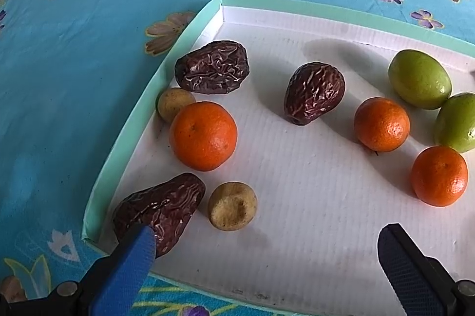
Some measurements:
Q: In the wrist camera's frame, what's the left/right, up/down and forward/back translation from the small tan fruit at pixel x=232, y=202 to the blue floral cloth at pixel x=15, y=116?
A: Left 21.2 cm; up 5.4 cm; forward 5.8 cm
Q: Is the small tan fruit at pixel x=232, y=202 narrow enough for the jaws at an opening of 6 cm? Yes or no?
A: Yes
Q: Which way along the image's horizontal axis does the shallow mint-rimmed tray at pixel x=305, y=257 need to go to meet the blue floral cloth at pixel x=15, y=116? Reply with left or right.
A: Left
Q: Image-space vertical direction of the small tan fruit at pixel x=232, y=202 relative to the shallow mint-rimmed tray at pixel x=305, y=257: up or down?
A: Up
